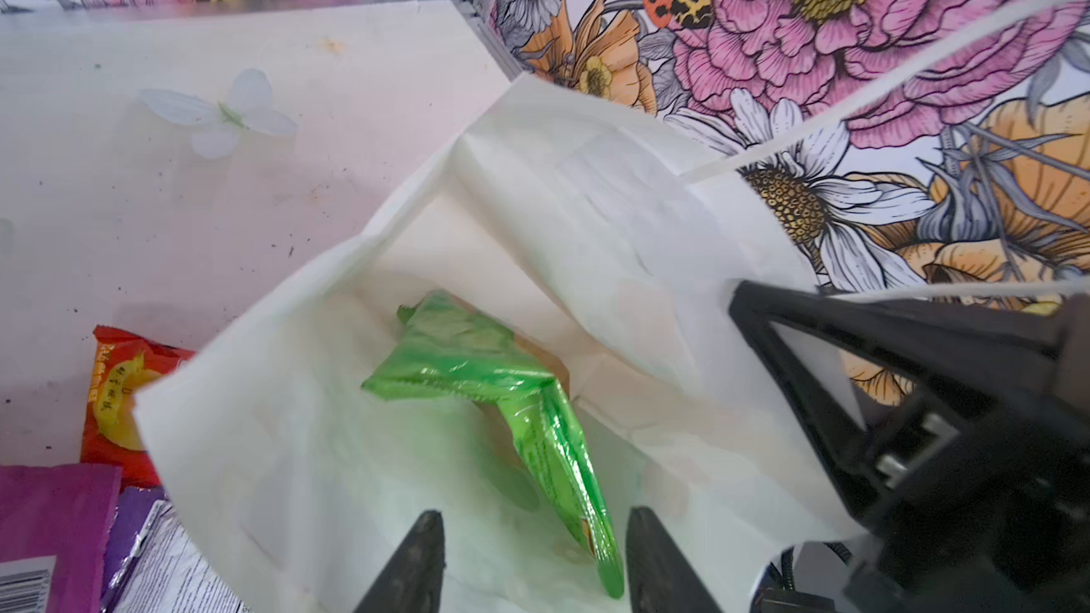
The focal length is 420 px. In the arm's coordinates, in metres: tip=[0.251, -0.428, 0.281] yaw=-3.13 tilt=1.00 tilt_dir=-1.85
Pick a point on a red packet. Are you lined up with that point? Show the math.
Red packet: pixel (113, 388)
Going straight down, the gripper lands at: (393, 528)
Gap right in the picture ≈ -0.187 m
Gap up in the picture ≈ 0.076 m
Picture right, in the arm's axes = (cos(yaw), sin(yaw)) = (cos(-3.13), sin(-3.13)) = (-1.000, -0.012)
Picture up, in the arm's axes = (-sin(yaw), cos(yaw)) = (0.012, -1.000)
Move = gap right × picture right + gap up × picture up = -0.187 × (-1.000, -0.012) + 0.076 × (0.012, -1.000) = (0.188, -0.074) m
New position = tip + move = (0.251, -0.428) + (0.188, -0.074) = (0.439, -0.502) m
Distance to move = √(0.188² + (-0.074)²) = 0.202 m
Lined up (within 0.02 m)? 0.202 ≥ 0.02, so no
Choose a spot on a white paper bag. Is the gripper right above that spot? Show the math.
White paper bag: pixel (603, 208)
Going straight down, the gripper lands at: (393, 528)
Gap right in the picture ≈ 0.037 m
Gap up in the picture ≈ 0.113 m
Picture right, in the arm's axes = (cos(yaw), sin(yaw)) = (cos(-3.13), sin(-3.13)) = (-1.000, -0.012)
Picture up, in the arm's axes = (-sin(yaw), cos(yaw)) = (0.012, -1.000)
Move = gap right × picture right + gap up × picture up = 0.037 × (-1.000, -0.012) + 0.113 × (0.012, -1.000) = (-0.036, -0.113) m
New position = tip + move = (0.251, -0.428) + (-0.036, -0.113) = (0.215, -0.541) m
Distance to move = √((-0.036)² + (-0.113)²) = 0.119 m
Lined up (within 0.02 m)? 0.119 ≥ 0.02, so no
